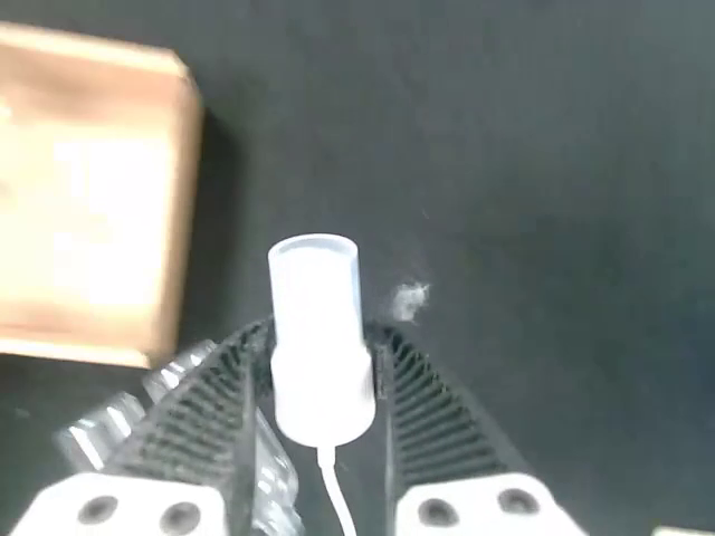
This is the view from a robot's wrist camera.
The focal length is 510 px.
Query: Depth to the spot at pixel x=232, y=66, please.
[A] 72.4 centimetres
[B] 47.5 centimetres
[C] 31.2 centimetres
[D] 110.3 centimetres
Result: C
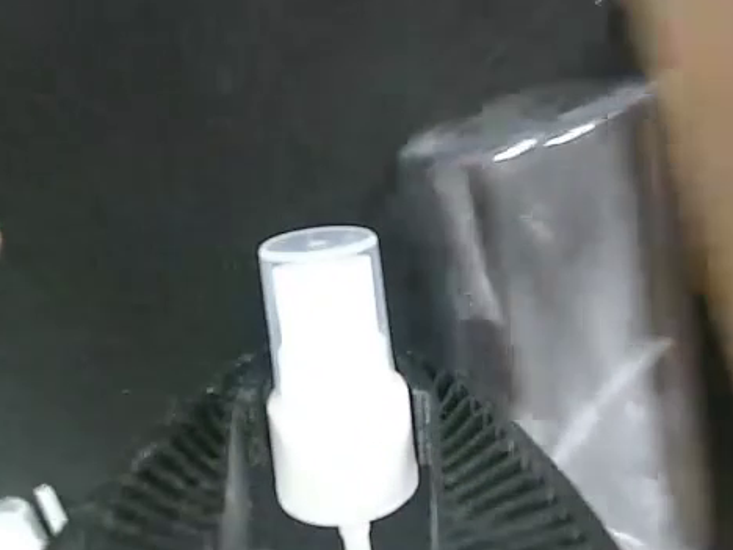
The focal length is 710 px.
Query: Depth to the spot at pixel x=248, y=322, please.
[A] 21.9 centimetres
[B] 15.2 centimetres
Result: B
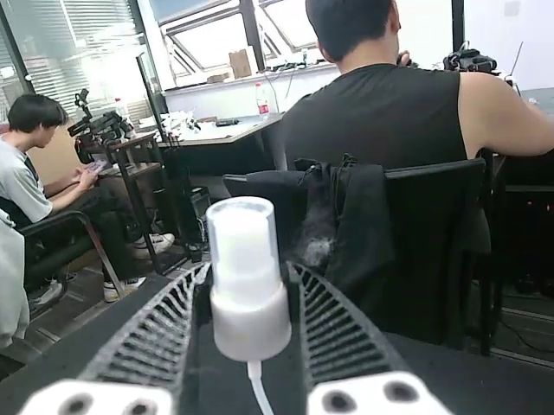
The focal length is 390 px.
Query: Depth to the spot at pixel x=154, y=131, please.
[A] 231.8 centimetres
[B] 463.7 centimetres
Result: A
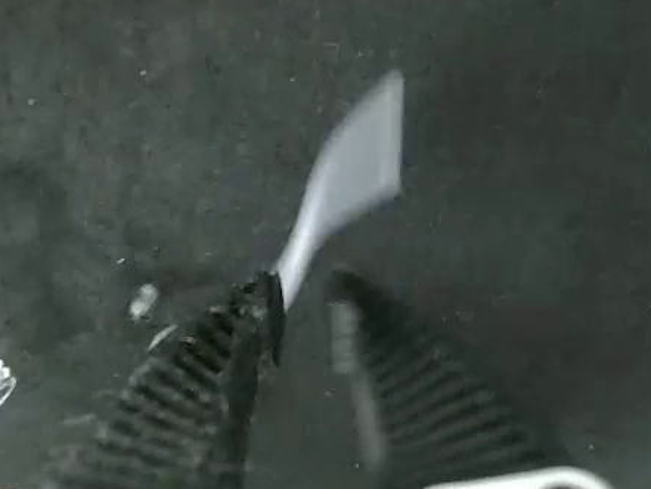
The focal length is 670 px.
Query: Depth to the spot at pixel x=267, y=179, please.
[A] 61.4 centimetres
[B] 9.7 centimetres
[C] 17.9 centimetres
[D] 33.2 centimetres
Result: C
